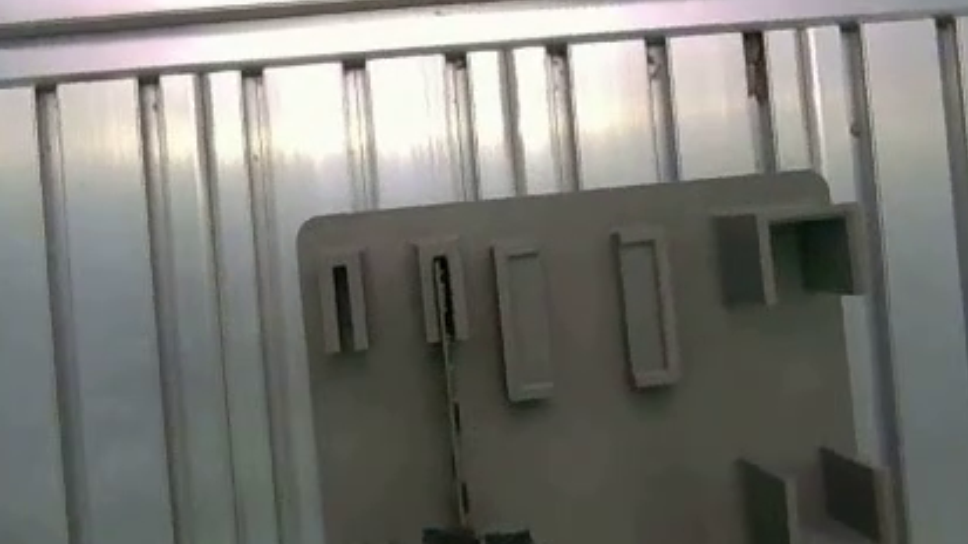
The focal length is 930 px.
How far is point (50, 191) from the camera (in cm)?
36.0
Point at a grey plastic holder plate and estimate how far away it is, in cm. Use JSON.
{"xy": [626, 390], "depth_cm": 35.3}
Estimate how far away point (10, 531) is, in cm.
35.1
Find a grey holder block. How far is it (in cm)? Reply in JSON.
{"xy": [821, 517], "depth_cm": 35.1}
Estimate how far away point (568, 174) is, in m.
0.366
